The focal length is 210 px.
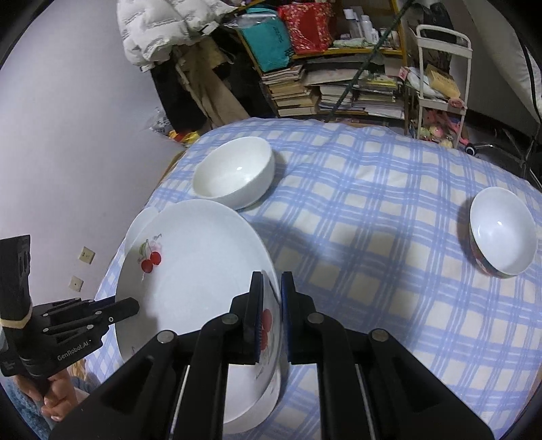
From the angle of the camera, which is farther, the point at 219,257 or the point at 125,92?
the point at 125,92

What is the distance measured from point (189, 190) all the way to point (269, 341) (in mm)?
362

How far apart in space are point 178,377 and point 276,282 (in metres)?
0.07

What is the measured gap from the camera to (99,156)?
2.623 ft

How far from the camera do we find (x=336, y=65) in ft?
2.30

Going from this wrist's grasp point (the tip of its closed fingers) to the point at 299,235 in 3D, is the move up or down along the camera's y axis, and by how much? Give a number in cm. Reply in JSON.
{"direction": "up", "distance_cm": 2.3}

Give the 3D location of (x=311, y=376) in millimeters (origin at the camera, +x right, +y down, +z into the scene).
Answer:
(44, 163, 176)

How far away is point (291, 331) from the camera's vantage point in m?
0.07

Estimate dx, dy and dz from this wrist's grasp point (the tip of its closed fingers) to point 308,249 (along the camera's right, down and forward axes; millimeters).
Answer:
(45, -5, 121)

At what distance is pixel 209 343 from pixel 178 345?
1.5 cm

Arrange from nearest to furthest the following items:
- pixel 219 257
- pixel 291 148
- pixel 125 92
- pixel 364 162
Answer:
pixel 219 257
pixel 364 162
pixel 291 148
pixel 125 92

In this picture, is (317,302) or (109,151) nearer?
(317,302)

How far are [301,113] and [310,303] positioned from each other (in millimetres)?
1052

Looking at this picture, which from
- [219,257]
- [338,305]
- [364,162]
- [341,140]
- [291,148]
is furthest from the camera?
[291,148]

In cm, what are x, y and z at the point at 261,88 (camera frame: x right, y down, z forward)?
(-4.7, -70.1, 91.2)

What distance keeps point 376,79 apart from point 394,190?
767mm

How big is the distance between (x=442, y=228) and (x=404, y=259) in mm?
70

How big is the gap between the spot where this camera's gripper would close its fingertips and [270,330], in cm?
3.3

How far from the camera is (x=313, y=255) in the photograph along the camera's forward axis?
0.24m

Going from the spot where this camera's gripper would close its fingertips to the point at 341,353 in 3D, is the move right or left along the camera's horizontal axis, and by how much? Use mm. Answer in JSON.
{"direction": "right", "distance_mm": 22}

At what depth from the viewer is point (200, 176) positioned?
328 mm

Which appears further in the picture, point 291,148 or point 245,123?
point 245,123

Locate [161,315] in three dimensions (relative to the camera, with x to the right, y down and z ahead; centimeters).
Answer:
(-10.2, 8.5, 16.2)

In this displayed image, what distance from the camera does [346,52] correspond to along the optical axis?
57.9 centimetres

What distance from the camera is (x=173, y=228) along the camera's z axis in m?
0.17

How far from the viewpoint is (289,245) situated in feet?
0.85

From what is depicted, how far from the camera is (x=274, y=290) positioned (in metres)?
0.11
